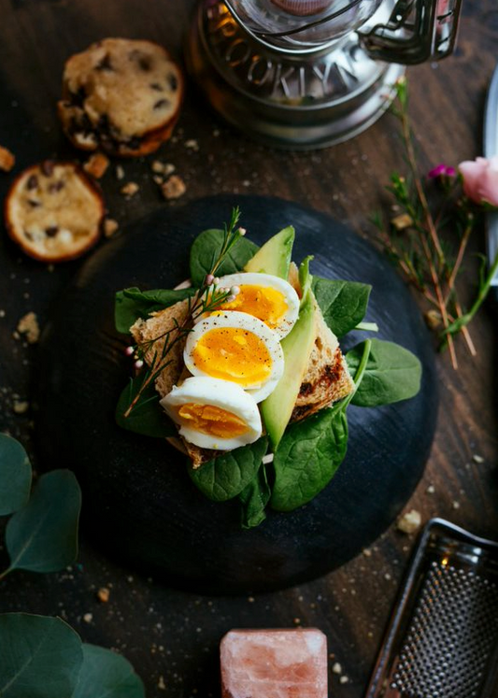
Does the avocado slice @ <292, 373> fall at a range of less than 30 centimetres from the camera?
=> no
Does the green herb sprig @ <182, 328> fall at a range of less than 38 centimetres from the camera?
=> no
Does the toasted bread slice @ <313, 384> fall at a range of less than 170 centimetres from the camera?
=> yes
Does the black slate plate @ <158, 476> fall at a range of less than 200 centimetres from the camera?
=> yes
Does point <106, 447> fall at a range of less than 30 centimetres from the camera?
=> no
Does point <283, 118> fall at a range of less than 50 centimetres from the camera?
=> no
